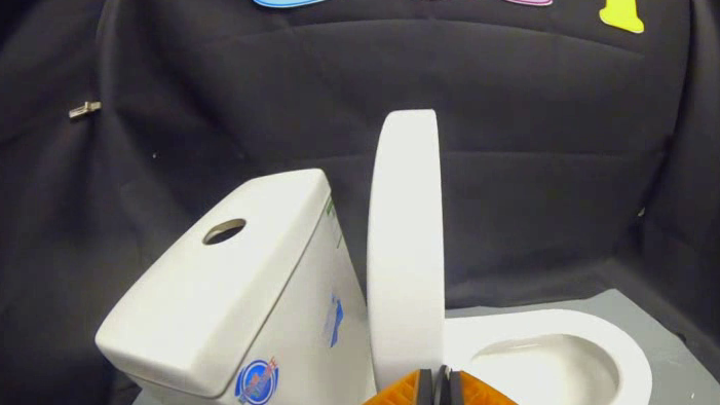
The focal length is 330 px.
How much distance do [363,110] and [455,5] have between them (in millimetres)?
390

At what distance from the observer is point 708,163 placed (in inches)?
23.01

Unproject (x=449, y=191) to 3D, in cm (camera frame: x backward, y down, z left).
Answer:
(-92.6, -3.7, -25.4)

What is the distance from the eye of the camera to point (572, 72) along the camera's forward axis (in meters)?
0.689

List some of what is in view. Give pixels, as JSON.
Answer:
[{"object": "tank", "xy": [235, 296]}]

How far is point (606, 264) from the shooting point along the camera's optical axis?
1050mm

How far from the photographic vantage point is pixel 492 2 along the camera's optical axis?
0.630m

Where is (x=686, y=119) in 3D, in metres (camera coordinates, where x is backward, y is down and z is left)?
(-0.636, -0.359, -1.013)

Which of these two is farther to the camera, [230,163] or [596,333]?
[230,163]

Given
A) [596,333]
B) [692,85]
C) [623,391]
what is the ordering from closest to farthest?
[623,391]
[596,333]
[692,85]

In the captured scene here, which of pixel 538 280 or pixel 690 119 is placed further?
pixel 538 280

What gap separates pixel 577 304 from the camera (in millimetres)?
1067

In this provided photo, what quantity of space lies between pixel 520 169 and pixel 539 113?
0.648ft

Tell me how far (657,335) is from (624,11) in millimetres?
1331

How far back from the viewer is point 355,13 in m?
0.682

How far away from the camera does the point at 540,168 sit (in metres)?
0.857

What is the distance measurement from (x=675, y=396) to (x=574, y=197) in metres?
0.909

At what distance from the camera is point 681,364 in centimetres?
59.1
